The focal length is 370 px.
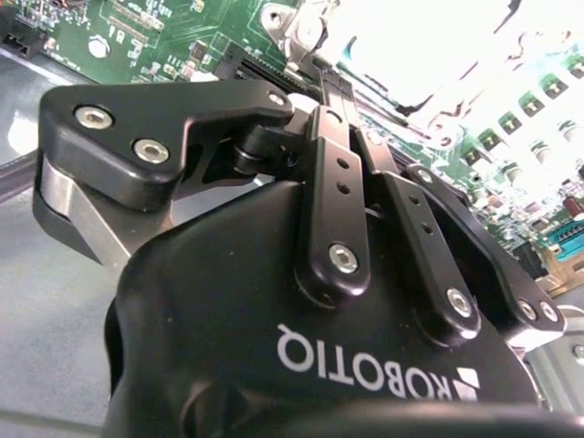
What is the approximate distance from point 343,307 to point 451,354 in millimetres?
23

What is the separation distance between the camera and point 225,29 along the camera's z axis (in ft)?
0.446

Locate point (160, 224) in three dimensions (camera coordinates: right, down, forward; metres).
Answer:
(-0.026, 0.001, 0.072)

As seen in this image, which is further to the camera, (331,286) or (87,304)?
(87,304)

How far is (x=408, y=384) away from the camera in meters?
0.059

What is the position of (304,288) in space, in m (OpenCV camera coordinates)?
(0.002, 0.012, 0.064)

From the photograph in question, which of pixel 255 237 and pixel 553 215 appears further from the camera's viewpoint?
pixel 553 215

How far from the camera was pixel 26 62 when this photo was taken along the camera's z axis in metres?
0.139

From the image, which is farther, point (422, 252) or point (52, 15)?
point (52, 15)

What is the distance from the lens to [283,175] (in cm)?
10.8

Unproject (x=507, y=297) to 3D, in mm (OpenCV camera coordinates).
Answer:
(50, 18, 83)

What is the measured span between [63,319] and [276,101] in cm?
8.2

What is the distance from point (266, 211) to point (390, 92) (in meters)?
0.097

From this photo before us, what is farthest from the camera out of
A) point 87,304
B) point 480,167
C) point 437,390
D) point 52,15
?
point 480,167

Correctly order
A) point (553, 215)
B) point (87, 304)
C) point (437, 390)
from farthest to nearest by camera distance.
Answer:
1. point (553, 215)
2. point (87, 304)
3. point (437, 390)

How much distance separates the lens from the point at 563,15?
129mm

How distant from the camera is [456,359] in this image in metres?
0.067

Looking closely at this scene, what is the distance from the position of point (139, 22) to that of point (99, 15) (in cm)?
1.5

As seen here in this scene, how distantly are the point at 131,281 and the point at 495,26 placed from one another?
14.4 centimetres

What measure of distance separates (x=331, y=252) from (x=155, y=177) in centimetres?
3.5

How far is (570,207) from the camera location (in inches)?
7.52

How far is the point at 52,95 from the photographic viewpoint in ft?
0.223

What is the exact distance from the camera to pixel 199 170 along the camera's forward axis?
99 mm
